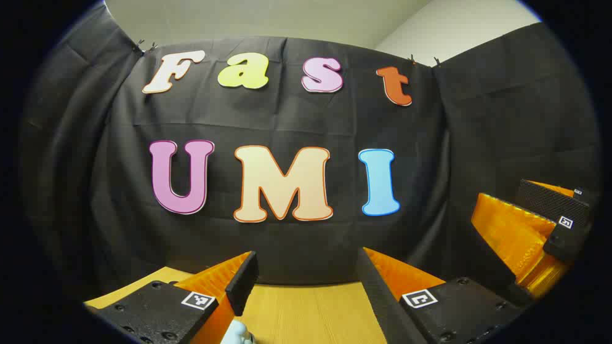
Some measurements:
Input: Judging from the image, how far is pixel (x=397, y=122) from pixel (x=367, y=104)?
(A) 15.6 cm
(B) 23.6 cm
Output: (A)
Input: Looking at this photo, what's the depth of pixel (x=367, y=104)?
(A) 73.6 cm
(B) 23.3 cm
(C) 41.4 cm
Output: (A)
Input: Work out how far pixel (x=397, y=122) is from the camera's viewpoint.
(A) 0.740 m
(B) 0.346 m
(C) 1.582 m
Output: (A)
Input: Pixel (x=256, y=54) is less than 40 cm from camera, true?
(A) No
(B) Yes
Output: (A)
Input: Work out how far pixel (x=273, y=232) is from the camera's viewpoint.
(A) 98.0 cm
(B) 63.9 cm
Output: (B)
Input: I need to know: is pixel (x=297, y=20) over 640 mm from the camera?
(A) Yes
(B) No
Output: (A)
